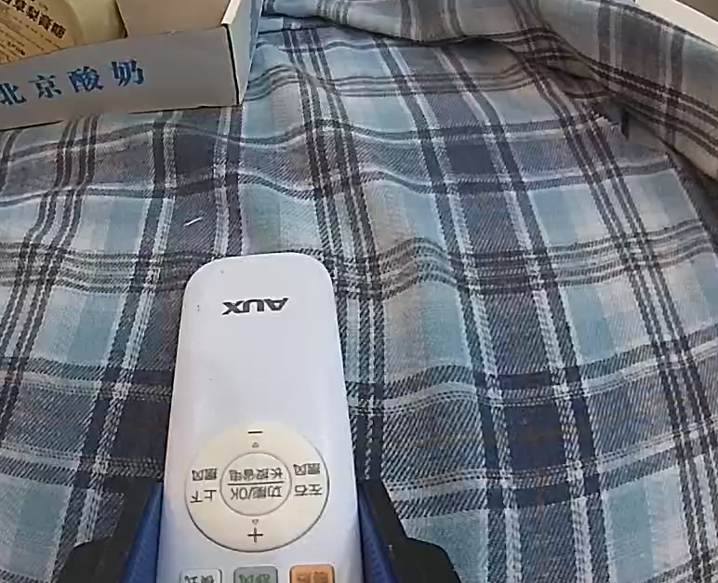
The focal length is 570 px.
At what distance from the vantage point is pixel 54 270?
0.549 feet

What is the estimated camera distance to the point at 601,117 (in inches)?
8.47

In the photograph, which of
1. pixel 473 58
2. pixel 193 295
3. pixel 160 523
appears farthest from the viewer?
pixel 473 58

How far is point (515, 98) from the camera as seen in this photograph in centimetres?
22.5

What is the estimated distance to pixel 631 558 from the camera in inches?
4.62

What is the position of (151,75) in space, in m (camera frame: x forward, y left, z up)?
(0.204, 0.078, 0.087)

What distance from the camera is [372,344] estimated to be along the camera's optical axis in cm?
15.2

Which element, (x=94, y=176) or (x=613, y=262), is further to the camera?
(x=94, y=176)

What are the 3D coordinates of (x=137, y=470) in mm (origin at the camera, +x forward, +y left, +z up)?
(129, 54, -44)

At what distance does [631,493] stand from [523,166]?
11.9 centimetres

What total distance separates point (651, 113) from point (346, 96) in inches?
4.93

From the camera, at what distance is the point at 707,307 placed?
161mm

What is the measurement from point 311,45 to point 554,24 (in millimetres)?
113

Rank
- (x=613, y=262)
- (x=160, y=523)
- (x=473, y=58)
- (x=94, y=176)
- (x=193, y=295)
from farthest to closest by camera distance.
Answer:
(x=473, y=58), (x=94, y=176), (x=613, y=262), (x=193, y=295), (x=160, y=523)

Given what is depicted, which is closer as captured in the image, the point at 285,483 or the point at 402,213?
the point at 285,483

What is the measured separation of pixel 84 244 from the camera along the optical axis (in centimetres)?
17.5

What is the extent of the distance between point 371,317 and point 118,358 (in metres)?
0.071

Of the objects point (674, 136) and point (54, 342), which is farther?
point (674, 136)

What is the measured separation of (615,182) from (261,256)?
133 millimetres

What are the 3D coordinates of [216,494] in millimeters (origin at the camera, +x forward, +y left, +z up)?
(106, 28, -40)

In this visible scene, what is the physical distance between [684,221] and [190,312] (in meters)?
0.171

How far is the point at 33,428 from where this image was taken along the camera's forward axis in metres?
0.134

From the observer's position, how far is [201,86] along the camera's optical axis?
21.0 cm
